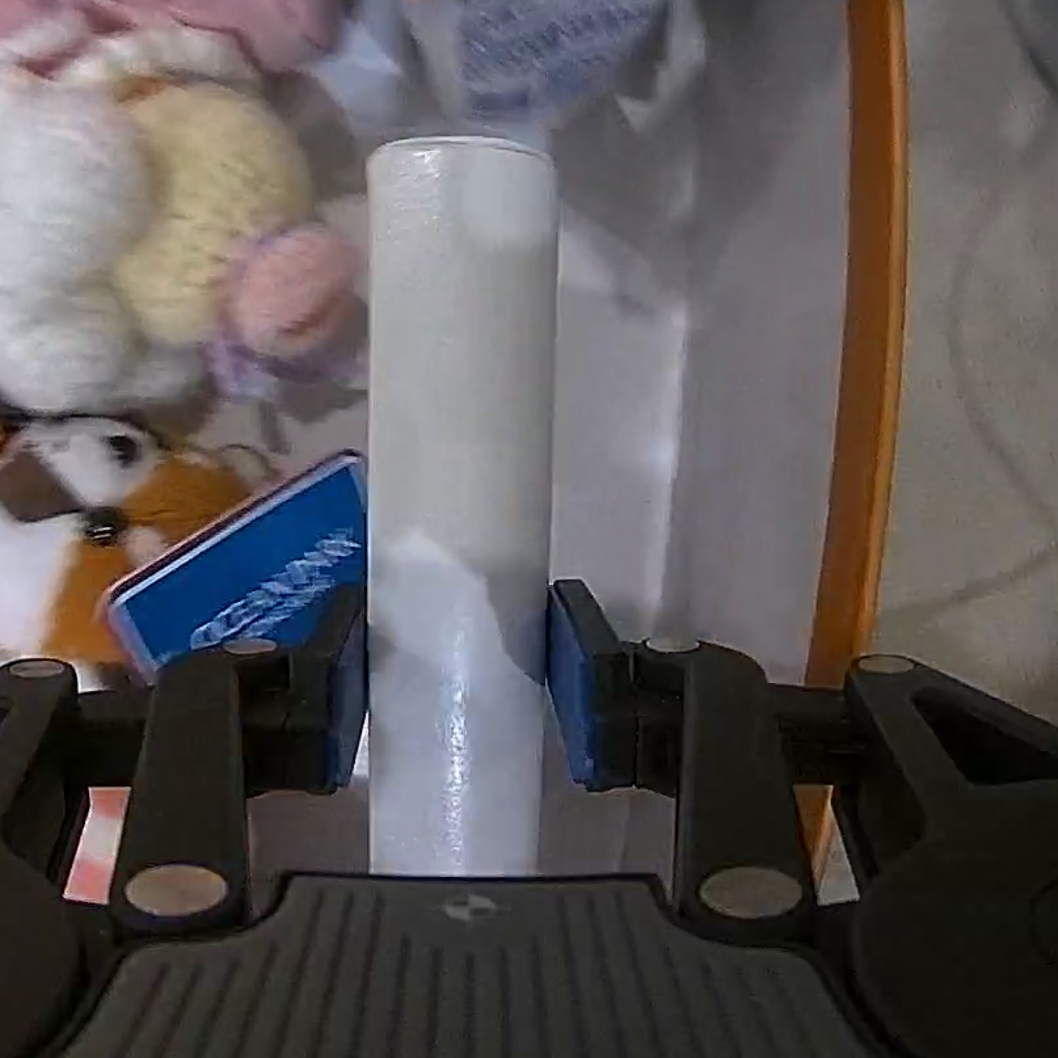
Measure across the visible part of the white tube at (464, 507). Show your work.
Real span ≈ 2.5 cm
Edges: (370, 507), (549, 507)
Span in the image = 549 − 370 = 179 px
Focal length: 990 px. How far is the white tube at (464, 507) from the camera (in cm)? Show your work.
Distance = focal length × real span / span in the image = 990 × 2.5 / 179 = 13.8 cm
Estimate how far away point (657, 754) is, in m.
0.100
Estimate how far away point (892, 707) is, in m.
0.086
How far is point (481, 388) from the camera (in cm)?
13.3
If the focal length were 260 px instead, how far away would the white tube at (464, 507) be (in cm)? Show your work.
Distance = focal length × real span / span in the image = 260 × 2.5 / 179 = 3.6 cm
